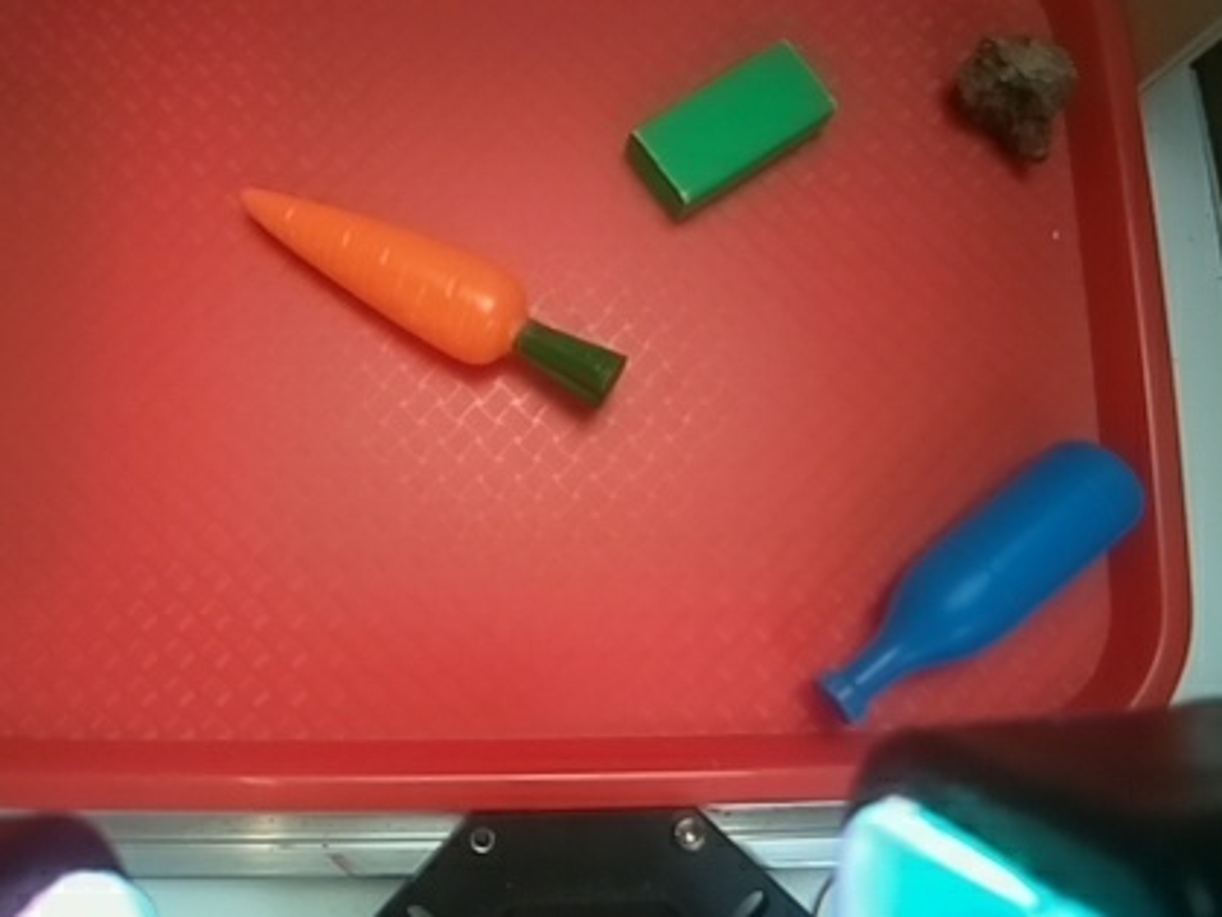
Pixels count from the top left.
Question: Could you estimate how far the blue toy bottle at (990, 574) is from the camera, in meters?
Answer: 0.273 m

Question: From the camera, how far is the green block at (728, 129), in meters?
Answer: 0.294 m

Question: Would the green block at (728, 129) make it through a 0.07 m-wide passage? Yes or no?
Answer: yes

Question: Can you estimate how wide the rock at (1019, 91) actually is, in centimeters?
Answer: 3.4 cm

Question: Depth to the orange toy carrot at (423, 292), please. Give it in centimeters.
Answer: 28.0 cm

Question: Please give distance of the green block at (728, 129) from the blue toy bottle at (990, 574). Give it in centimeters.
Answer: 15.6 cm

